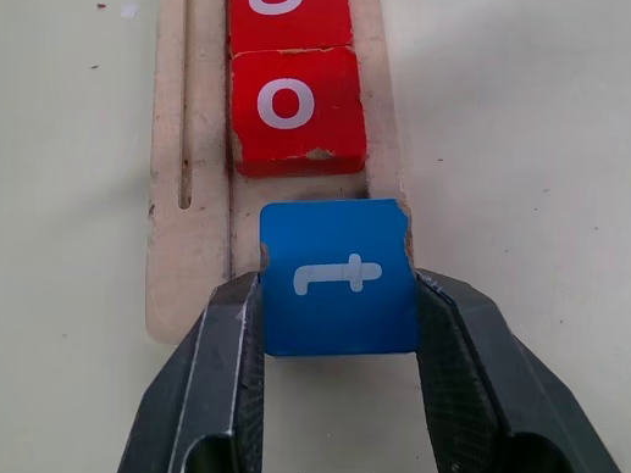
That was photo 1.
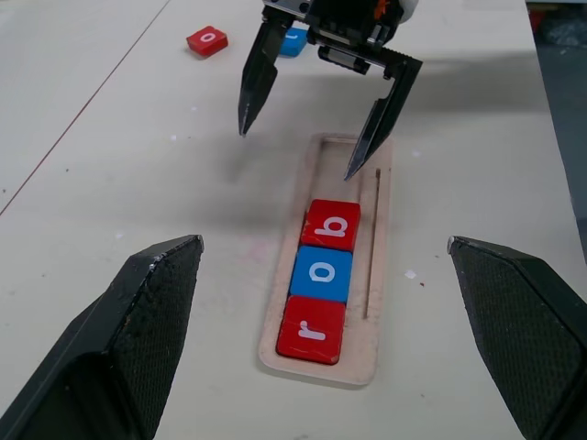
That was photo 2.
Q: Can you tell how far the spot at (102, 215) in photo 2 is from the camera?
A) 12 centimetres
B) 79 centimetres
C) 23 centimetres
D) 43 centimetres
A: C
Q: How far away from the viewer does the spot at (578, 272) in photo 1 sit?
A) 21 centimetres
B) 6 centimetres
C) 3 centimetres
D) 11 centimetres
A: D
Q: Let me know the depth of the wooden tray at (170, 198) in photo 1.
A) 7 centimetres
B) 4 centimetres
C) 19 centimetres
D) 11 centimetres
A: D
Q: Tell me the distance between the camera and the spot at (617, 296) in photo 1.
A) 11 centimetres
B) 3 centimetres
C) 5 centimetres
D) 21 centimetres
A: A
